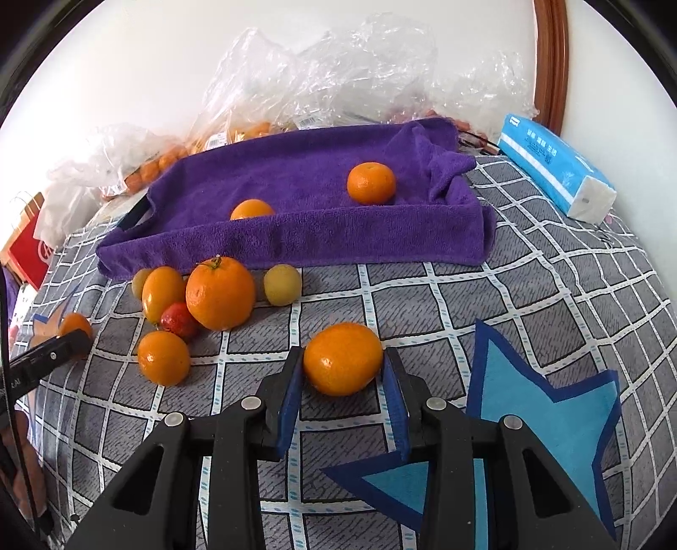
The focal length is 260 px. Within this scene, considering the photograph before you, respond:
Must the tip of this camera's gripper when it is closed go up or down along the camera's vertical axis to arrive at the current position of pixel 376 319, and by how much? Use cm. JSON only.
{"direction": "up", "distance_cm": 2.0}

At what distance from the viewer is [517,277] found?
14.1 centimetres

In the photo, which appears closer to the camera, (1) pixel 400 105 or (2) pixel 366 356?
(2) pixel 366 356

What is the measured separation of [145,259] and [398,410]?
0.20m

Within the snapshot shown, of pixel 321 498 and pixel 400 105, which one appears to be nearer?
pixel 321 498

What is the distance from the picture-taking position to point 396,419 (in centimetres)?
7.9

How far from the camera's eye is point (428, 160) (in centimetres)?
21.1

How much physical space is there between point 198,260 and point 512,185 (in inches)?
11.68

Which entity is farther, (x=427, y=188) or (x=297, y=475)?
(x=427, y=188)

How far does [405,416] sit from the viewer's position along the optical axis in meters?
0.07

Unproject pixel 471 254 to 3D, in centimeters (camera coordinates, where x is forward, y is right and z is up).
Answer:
(15.3, 8.3, 2.2)

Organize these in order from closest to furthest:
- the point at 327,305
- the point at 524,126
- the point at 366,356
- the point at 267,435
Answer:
the point at 267,435, the point at 366,356, the point at 327,305, the point at 524,126

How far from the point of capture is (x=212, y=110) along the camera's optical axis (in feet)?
1.05

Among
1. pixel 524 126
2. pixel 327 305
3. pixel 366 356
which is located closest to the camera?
pixel 366 356

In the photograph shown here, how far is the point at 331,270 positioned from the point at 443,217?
7.7cm

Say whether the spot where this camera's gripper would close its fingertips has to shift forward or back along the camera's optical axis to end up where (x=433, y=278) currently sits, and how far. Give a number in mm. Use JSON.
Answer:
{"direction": "forward", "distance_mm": 24}

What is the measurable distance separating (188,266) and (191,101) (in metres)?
0.43

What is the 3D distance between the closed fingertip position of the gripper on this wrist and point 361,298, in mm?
38

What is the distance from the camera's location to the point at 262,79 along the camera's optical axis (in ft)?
0.99

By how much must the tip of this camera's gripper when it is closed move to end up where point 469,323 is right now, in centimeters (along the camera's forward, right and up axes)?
(0.1, 6.8, 1.7)

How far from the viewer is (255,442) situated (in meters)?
0.06

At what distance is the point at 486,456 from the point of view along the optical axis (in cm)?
6.1

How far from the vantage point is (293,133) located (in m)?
0.28

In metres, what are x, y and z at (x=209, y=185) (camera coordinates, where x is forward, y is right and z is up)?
(0.275, -0.166, 0.127)

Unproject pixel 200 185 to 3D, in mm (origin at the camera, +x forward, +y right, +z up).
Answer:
(278, -181, 130)

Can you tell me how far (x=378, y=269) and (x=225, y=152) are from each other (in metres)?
0.27

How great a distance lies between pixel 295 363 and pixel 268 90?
16.49 inches
